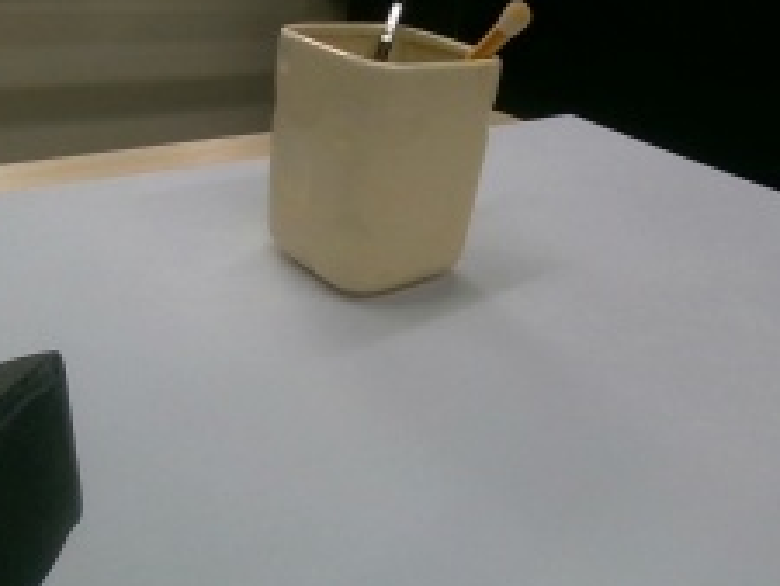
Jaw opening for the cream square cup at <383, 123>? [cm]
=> 9.8 centimetres
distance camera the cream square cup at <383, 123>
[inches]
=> 12.3 inches
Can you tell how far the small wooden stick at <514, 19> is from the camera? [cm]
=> 33.3 centimetres
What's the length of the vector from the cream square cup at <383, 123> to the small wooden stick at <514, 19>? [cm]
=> 8.2 centimetres
